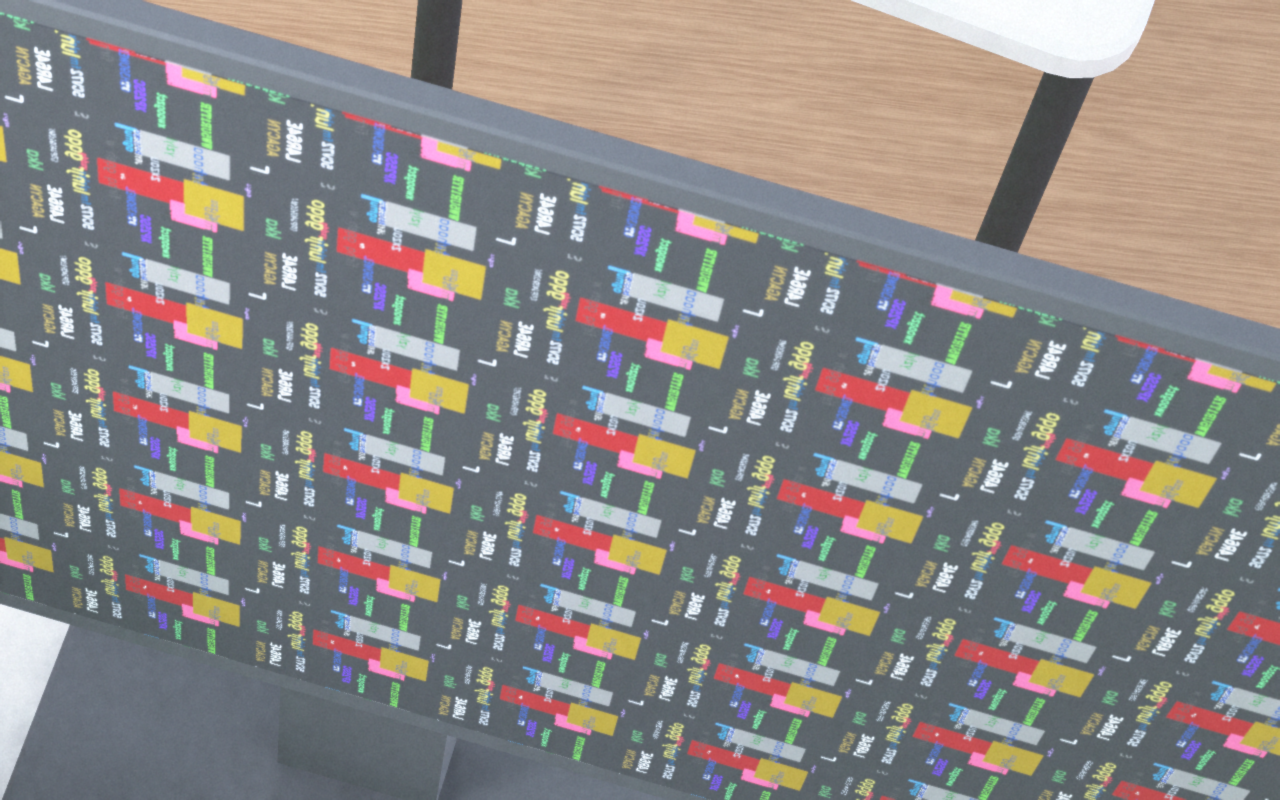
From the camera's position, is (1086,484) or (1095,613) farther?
(1095,613)

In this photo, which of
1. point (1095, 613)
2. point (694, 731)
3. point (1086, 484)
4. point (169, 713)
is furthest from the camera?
point (169, 713)

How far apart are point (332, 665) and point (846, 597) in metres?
0.20

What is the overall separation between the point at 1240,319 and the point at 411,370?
21.0 cm

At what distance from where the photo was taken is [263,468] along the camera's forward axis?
84.7cm

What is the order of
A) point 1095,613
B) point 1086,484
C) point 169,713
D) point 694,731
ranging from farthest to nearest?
point 169,713 > point 694,731 > point 1095,613 > point 1086,484

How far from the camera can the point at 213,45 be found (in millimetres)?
679

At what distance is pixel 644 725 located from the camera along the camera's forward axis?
0.93m

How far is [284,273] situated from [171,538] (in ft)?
0.56

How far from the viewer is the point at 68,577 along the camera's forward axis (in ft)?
3.10

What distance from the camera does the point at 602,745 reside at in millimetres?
950

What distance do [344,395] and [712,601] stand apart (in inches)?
4.66

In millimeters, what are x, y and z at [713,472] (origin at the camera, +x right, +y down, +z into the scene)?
(18, 18, 783)

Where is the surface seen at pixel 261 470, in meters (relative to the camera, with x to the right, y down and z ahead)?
(-0.101, 0.019, 0.848)

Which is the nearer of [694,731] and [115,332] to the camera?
[115,332]

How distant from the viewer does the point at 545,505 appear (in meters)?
0.82

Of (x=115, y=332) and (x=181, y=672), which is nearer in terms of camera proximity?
(x=115, y=332)

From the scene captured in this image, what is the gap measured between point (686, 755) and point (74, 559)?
0.19 metres

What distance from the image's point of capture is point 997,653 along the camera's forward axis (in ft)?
2.72

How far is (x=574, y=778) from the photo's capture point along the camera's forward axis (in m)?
1.07

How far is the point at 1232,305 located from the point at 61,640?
1.34 meters

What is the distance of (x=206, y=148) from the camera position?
71.3 centimetres

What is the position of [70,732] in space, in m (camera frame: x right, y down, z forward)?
(-0.190, 0.111, 1.058)
